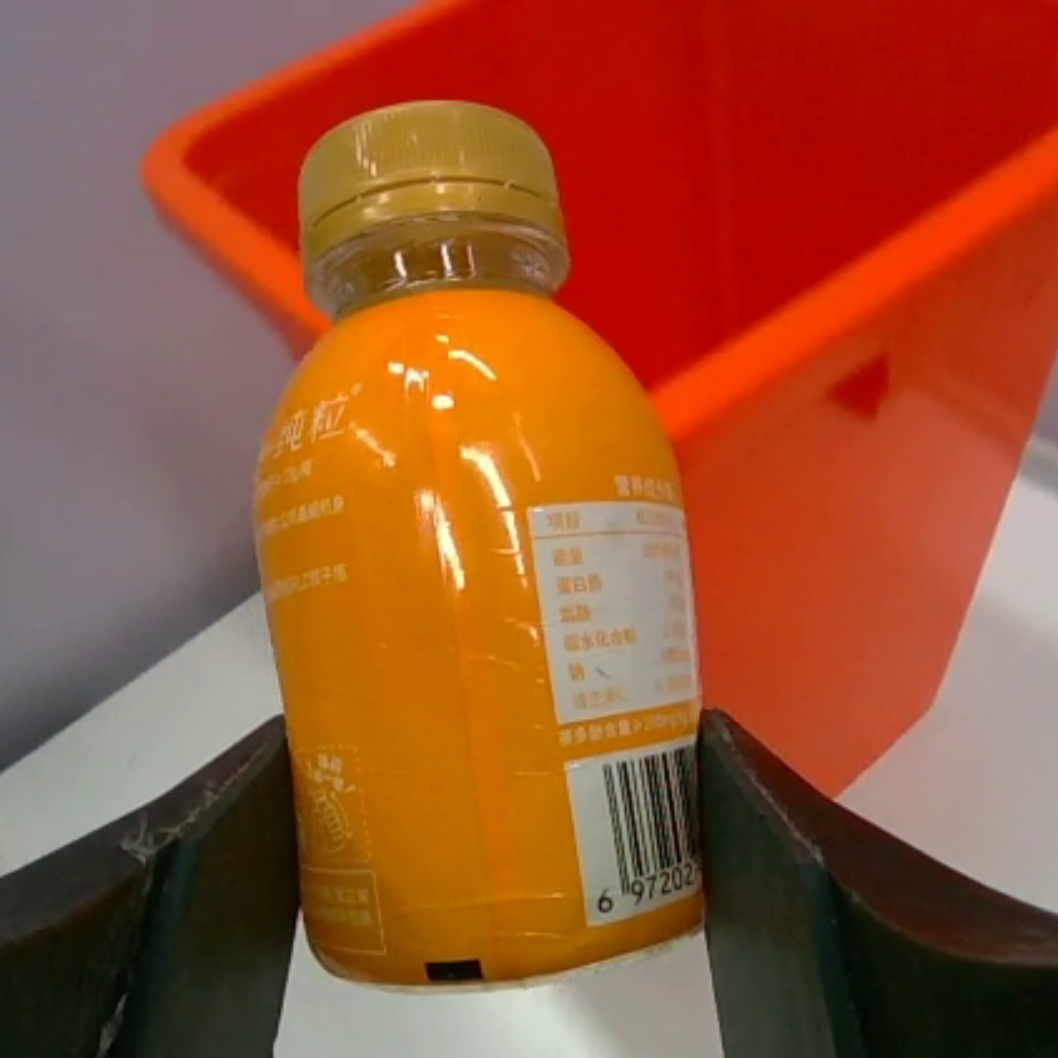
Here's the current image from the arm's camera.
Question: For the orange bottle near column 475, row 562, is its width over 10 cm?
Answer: no

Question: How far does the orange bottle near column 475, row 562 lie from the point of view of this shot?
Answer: 12.0 cm

